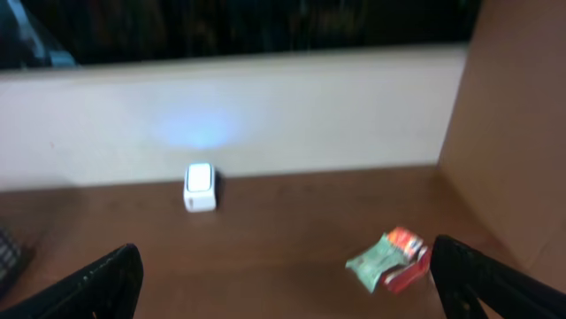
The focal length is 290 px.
(1) Compute the position of the scanner relative to the camera in cm. Axis convention: x forward, y left, z up.
Solution: (84.2, 23.8, -8.5)
